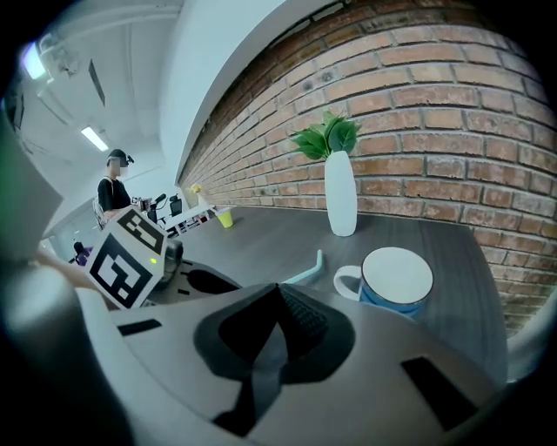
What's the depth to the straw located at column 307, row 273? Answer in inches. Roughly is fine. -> 10 in.
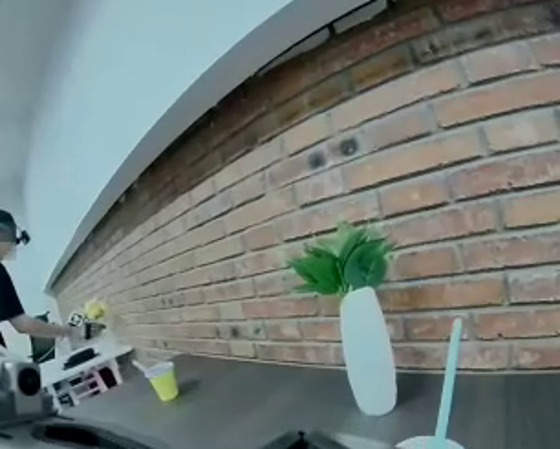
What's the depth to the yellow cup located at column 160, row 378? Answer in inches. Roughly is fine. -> 23 in.
